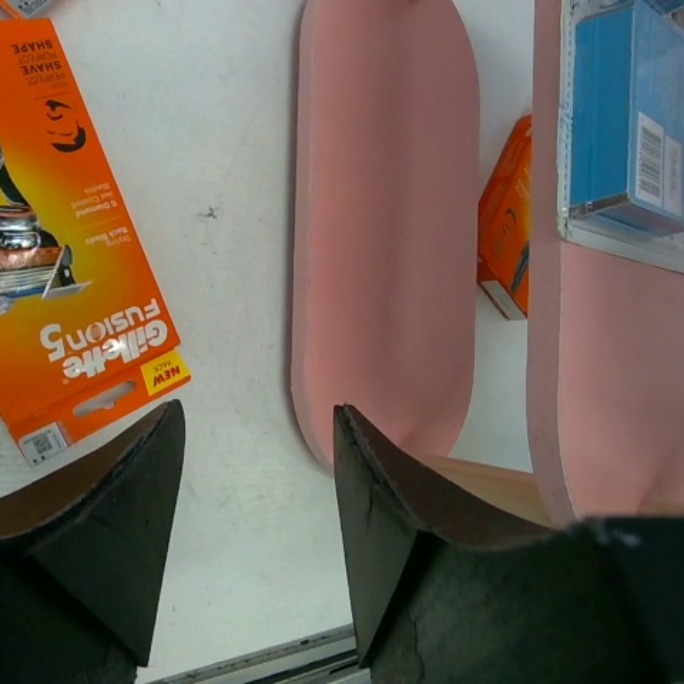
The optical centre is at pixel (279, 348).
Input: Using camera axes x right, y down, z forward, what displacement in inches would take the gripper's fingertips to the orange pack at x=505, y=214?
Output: (8.1, -5.4, 13.7)
